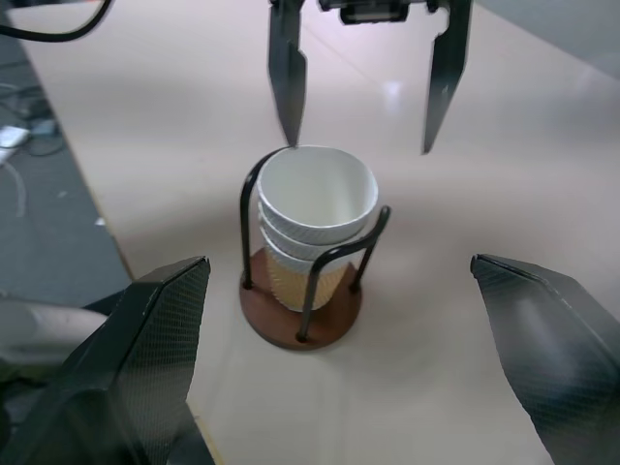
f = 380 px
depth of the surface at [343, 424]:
11 in.
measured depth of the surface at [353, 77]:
22 in.
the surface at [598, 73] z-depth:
26 in.
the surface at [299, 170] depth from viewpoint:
10 in.
